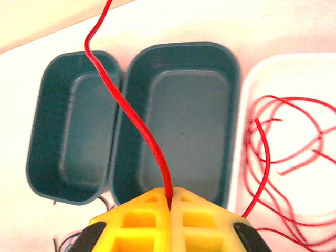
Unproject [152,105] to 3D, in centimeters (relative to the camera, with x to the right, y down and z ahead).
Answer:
(-2.5, -3.5, 35.5)

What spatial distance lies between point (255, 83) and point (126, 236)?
0.268 m

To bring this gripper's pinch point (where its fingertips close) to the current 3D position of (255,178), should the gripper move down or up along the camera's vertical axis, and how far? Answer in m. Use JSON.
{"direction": "down", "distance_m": 0.040}

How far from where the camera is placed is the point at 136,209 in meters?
0.072

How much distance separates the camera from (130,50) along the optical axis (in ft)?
1.283

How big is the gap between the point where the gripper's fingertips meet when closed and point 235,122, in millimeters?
177

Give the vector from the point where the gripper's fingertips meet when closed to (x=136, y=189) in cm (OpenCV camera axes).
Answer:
(-5.0, 6.8, 23.5)

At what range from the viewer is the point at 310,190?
0.865ft

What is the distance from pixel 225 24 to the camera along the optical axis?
13.24 inches

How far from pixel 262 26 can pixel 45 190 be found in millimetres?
436

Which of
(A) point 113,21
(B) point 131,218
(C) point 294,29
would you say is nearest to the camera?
(B) point 131,218

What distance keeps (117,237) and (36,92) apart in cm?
49.7

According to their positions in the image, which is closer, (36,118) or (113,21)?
(36,118)

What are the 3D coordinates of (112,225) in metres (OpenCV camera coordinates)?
(-0.017, 0.030, 0.062)

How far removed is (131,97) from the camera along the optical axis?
31.7 centimetres

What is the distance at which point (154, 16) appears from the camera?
38.4 cm

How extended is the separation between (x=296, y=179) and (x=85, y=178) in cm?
34.1

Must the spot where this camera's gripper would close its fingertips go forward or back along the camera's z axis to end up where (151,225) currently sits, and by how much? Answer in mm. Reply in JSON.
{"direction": "back", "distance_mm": 23}

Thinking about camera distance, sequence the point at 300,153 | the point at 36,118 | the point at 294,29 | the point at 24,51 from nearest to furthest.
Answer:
the point at 300,153, the point at 294,29, the point at 36,118, the point at 24,51

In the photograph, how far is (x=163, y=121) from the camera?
344 millimetres

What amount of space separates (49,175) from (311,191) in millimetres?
417

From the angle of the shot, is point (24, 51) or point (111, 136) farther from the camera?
point (24, 51)

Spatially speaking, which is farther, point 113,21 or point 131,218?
point 113,21

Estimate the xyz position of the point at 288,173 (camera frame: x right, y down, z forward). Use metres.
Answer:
(0.162, 0.063, 0.275)

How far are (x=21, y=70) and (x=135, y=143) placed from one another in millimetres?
365

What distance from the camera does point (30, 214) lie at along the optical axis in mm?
414

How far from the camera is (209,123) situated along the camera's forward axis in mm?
318
